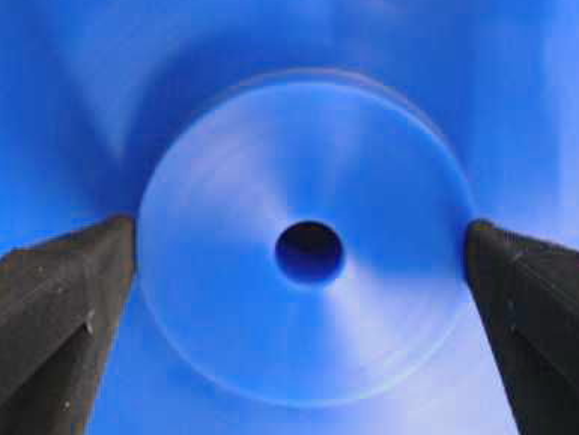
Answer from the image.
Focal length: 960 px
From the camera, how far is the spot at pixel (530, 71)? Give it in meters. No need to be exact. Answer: Around 0.16 m.
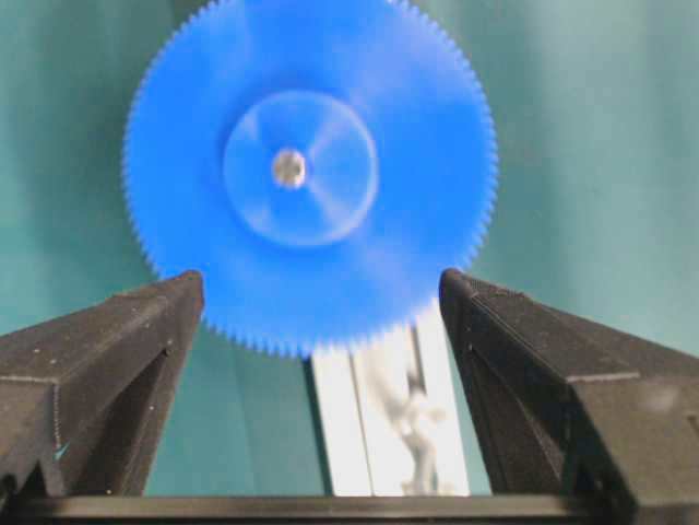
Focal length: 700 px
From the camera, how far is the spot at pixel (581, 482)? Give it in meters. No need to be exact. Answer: Around 0.09 m.
